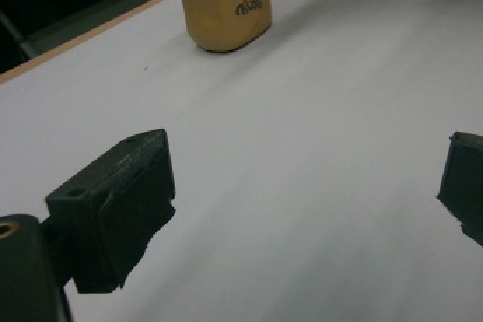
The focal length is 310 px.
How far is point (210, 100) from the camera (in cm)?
23.7
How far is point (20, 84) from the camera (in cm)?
31.7
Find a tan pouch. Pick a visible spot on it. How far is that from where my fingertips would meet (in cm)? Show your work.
Where the fingertips would meet: pixel (299, 143), depth ≈ 10.8 cm
Tan pouch: pixel (227, 13), depth ≈ 25.8 cm
Forward = object depth - fingertip depth = 25.8 - 10.8 = 15.0 cm
Right of the fingertips ≈ -5.4 cm
Down from the fingertips ≈ -11.8 cm
Total distance = √(forward² + right² + down²) = √(15.0² + (-5.4)² + (-11.8)²) = 19.8 cm
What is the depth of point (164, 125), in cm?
22.4
